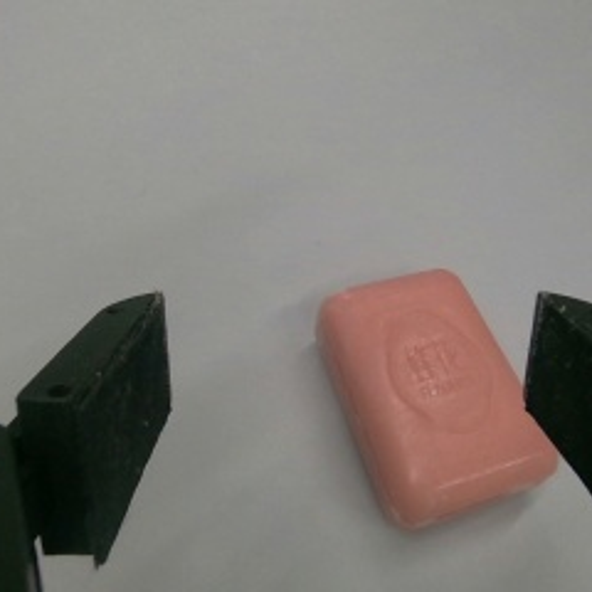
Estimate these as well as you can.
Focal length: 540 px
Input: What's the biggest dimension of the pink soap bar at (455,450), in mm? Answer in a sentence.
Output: Physically, the pink soap bar at (455,450) is about 75mm in length.
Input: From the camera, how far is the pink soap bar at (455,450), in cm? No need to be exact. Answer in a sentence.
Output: From where the picture was taken, the pink soap bar at (455,450) is about 15cm away.
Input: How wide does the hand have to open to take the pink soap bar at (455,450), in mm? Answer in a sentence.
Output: The estimated width of the pink soap bar at (455,450) is 52mm.
